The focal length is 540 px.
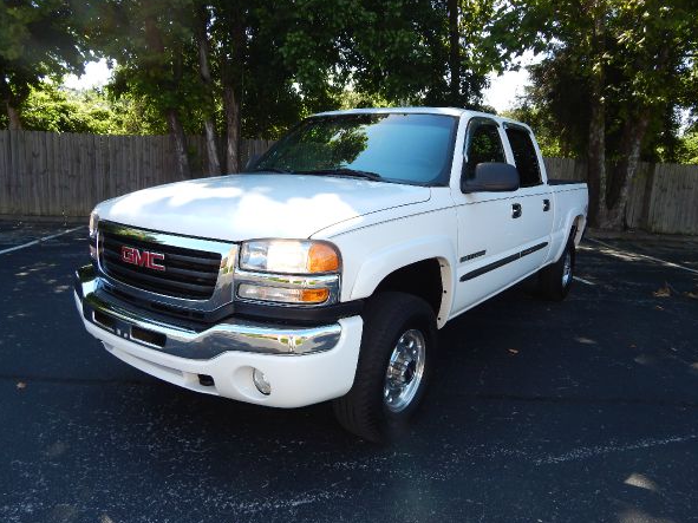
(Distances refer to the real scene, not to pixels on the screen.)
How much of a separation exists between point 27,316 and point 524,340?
4.73 meters

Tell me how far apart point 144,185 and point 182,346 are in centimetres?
1210

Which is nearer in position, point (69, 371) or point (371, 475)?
point (371, 475)

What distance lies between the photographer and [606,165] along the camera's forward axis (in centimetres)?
1479

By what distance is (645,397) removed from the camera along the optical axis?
3.89 m

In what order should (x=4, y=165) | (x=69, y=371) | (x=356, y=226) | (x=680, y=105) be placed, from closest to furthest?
(x=356, y=226)
(x=69, y=371)
(x=4, y=165)
(x=680, y=105)

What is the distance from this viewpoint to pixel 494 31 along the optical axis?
1106cm

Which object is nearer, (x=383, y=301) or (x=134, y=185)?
(x=383, y=301)

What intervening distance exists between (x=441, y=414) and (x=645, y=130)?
42.0 ft

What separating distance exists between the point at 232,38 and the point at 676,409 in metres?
12.2

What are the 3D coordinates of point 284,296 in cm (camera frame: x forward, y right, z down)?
(251, -30, 16)

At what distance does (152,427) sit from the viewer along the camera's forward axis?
10.6ft

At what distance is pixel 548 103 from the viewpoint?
657 inches

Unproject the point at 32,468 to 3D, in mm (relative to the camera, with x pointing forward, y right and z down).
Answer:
(2800, -1625, 1061)

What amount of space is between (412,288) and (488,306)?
2976 millimetres

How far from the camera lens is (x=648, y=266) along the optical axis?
9.44m

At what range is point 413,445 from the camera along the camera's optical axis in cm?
314

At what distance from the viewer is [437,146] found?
12.1 ft

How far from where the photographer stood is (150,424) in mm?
3258

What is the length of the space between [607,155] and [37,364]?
15.6m

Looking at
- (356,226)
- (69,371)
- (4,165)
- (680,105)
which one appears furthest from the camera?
(680,105)

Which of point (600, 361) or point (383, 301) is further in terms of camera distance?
point (600, 361)

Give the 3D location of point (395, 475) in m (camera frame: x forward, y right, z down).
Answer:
(2.84, 0.24, 1.12)
